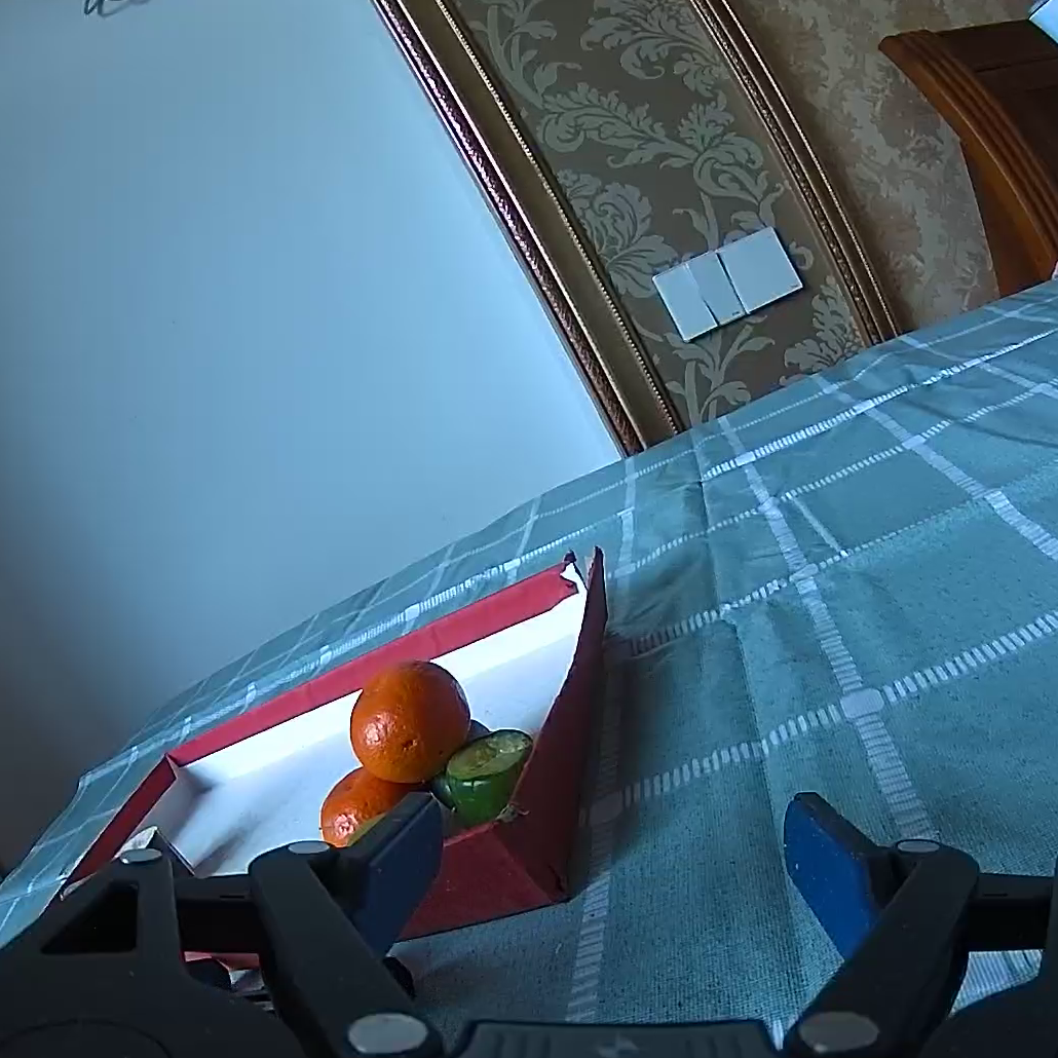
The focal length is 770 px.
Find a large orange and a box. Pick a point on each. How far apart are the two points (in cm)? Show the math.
Large orange: pixel (408, 725), depth: about 25.4 cm
Box: pixel (242, 790), depth: about 41.9 cm
Difference across the image: about 16.7 cm
Depth difference = 41.9 - 25.4 = 16.5 cm
Total distance = sqrt(difference across the image^2 + depth difference^2) = sqrt(16.7^2 + 16.5^2) = 23.5 cm
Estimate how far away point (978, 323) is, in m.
0.571
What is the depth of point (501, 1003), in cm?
19.2
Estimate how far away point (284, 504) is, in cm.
92.8
